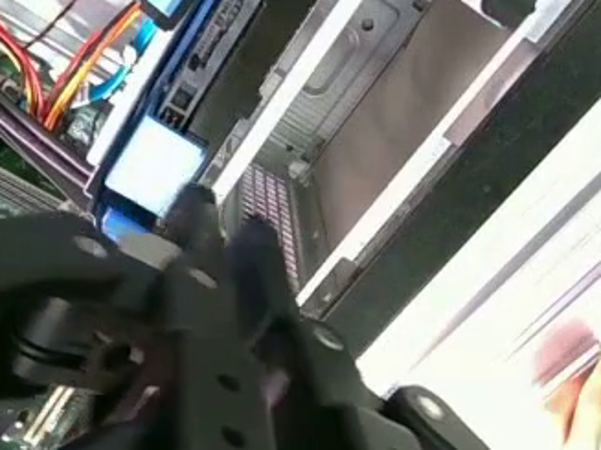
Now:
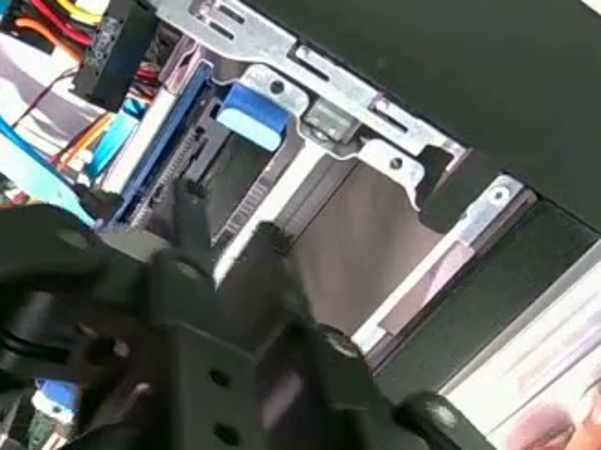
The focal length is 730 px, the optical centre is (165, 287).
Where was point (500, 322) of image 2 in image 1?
[567, 122]
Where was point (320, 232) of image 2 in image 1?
[355, 128]
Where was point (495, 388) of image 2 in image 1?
[521, 303]
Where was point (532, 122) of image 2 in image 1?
out of view
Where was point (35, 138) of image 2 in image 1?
[70, 41]
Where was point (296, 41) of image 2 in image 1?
out of view
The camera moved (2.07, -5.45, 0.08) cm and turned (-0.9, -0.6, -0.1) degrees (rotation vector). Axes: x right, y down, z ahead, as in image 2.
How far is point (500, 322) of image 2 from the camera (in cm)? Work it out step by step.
Same point in image 1: (567, 122)
Lens distortion: small
Without the rotation = (567, 122) rotated by (0.9, 0.6, 0.1) degrees = (579, 110)
Parallax in y = 110 − 322 = -212 px
Pixels from centre = 110 − 287 = -177 px
Depth = (focal length × move down − pixels from centre × move ahead) / parallax = (730 × (-5.45) − (-177) × 0.08) / (-212) = (-3978.5 − (-14.16)) / (-212) = -3964.34 / (-212) = 18.7 cm
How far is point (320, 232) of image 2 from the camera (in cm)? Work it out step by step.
Same point in image 1: (355, 128)
Lens distortion: small
Without the rotation = (355, 128) rotated by (0.9, 0.6, 0.1) degrees = (364, 116)
Parallax in y = 116 − 232 = -116 px
Pixels from centre = 116 − 287 = -171 px
Depth = (focal length × move down − pixels from centre × move ahead) / parallax = (730 × (-5.45) − (-171) × 0.08) / (-116) = (-3978.5 − (-13.68)) / (-116) = -3964.82 / (-116) = 34.2 cm
